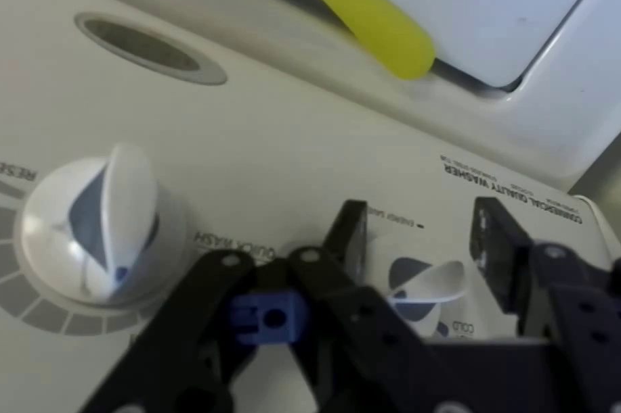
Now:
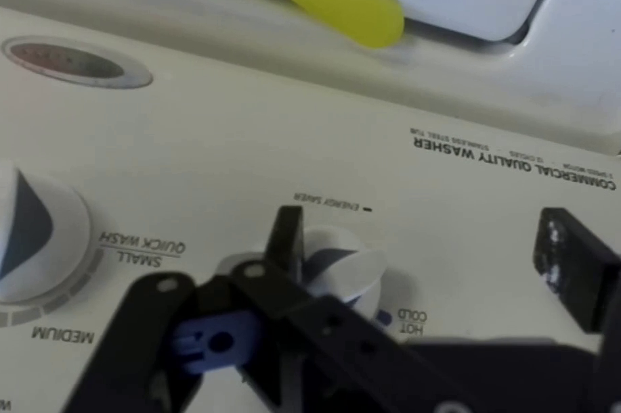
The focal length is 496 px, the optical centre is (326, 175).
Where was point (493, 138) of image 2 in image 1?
[498, 171]
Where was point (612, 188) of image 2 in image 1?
[580, 222]
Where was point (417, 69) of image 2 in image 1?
[431, 103]
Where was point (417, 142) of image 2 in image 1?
[447, 168]
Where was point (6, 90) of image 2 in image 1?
[84, 67]
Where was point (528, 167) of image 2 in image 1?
[525, 199]
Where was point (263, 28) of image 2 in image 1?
[310, 46]
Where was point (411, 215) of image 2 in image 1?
[451, 235]
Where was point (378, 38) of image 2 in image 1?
[409, 70]
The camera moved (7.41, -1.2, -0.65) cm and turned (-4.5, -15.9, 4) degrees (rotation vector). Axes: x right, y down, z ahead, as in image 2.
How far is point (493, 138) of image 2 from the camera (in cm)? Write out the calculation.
Same point in image 1: (498, 171)
Lens distortion: small
Without the rotation = (498, 171) rotated by (4.5, 15.9, -4) degrees = (673, 109)
Disparity in x = 673 - 493 = 180 px
Pixels from centre = 673 - 326 = 347 px
Depth = (focal length * move right - pixels from centre * move ahead) / disparity = (496 * 7.41 - 347 * (-0.65)) / 180 = (3675.36 - (-225.55)) / 180 = 3900.91 / 180 = 21.7 cm
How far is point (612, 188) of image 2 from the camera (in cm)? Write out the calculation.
Same point in image 1: (580, 222)
Lens distortion: small
Without the rotation = (580, 222) rotated by (4.5, 15.9, -4) degrees = (789, 161)
Disparity in x = 789 - 612 = 177 px
Pixels from centre = 789 - 326 = 463 px
Depth = (focal length * move right - pixels from centre * move ahead) / disparity = (496 * 7.41 - 463 * (-0.65)) / 177 = (3675.36 - (-300.95)) / 177 = 3976.31 / 177 = 22.5 cm
